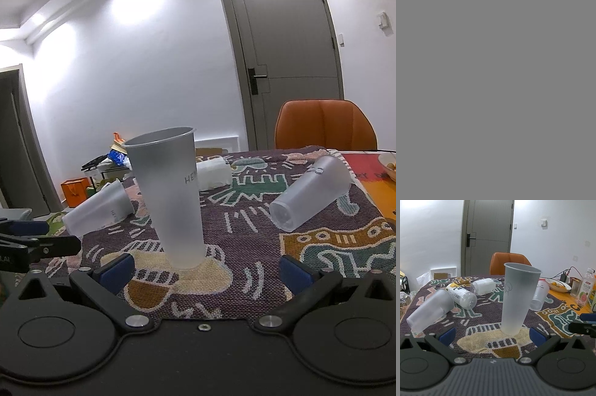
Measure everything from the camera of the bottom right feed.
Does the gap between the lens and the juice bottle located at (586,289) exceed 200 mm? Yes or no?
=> Yes.
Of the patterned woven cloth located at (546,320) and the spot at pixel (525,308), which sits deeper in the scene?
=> The patterned woven cloth located at (546,320).
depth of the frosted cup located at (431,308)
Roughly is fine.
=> Approximately 27 cm.
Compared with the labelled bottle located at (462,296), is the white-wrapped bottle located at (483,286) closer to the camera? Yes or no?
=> No.
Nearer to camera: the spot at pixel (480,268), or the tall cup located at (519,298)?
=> The tall cup located at (519,298).
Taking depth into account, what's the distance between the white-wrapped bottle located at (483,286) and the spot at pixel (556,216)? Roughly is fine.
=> Approximately 118 cm.
